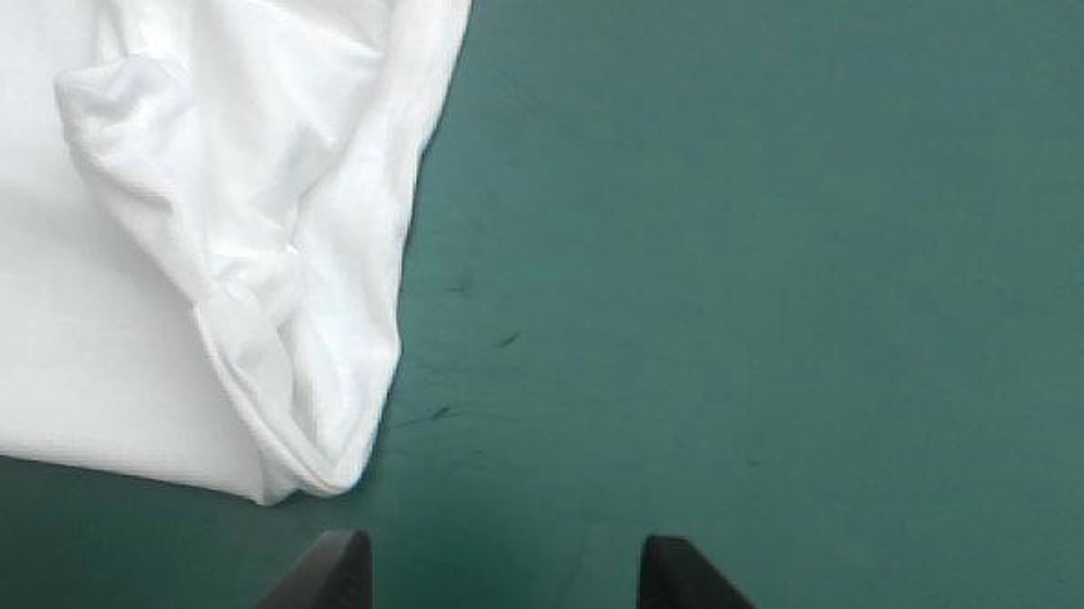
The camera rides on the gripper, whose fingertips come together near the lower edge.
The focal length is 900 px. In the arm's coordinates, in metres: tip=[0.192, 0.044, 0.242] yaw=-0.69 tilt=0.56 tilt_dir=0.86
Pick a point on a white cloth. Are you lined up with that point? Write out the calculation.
White cloth: pixel (246, 110)
Where the gripper would land: (488, 567)
Gap right in the image ~ -0.083 m
Gap up in the image ~ 0.144 m
Image right, in the arm's axes = (cos(yaw), sin(yaw)) = (cos(-0.69), sin(-0.69)) = (0.771, -0.637)
Image up, in the arm's axes = (-sin(yaw), cos(yaw)) = (0.637, 0.771)
Move = gap right * image right + gap up * image up = -0.083 * (0.771, -0.637) + 0.144 * (0.637, 0.771) = (0.028, 0.164) m
Goal = tip + move = (0.192, 0.044) + (0.028, 0.164) = (0.220, 0.208) m
Length of the move = sqrt(0.028**2 + 0.164**2) = 0.166 m
Lined up (within 0.02 m)? 0.166 >= 0.02, so no
